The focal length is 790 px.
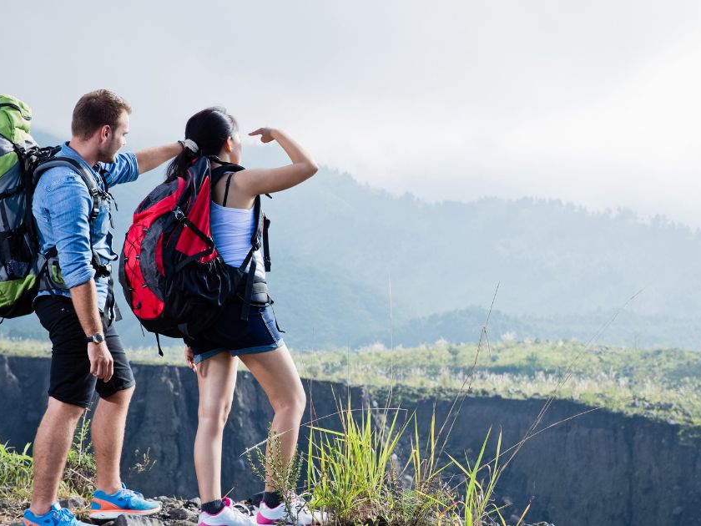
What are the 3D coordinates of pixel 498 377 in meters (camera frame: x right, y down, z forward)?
(5.68, 4.40, 30.10)

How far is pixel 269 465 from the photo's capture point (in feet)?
10.9

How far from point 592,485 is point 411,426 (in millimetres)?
7015

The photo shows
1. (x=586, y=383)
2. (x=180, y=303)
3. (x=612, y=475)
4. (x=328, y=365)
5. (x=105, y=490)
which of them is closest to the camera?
(x=180, y=303)

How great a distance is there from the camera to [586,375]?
36301 mm

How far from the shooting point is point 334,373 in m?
31.8

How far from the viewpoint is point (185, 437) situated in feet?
81.5

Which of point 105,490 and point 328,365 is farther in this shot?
point 328,365

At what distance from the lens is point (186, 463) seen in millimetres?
24755

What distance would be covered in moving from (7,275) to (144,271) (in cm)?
65

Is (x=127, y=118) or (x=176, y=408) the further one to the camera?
(x=176, y=408)

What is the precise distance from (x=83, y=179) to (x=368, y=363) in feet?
111

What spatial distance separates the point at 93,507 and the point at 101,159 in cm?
176

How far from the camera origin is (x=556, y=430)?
2384 cm

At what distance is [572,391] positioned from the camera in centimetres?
2574

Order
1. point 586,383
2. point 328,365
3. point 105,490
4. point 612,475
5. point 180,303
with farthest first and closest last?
1. point 328,365
2. point 586,383
3. point 612,475
4. point 105,490
5. point 180,303

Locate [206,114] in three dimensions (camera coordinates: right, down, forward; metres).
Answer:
(-0.63, -0.65, 3.45)

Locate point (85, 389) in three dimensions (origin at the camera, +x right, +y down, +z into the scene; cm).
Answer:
(-117, 56, 346)

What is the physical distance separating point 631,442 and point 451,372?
1242cm

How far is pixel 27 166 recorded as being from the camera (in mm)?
3488

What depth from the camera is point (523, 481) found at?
77.0 feet

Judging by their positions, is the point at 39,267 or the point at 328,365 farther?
the point at 328,365

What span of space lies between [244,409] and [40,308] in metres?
21.5
